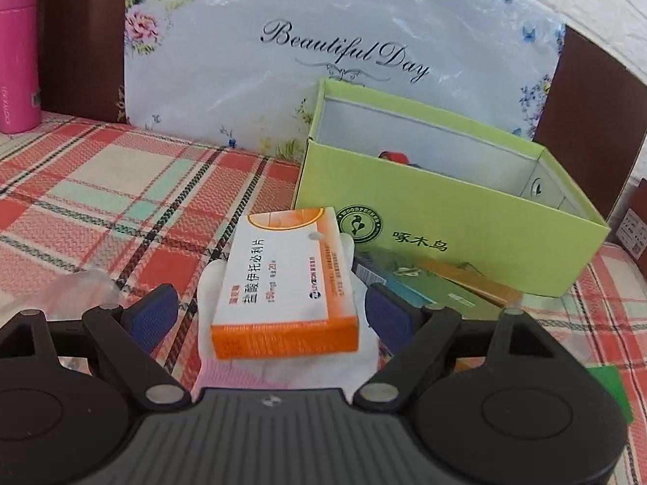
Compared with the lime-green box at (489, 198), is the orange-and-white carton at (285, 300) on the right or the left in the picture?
Left
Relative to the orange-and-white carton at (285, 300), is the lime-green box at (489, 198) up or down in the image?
Up
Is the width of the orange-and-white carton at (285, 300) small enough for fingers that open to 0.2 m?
Yes
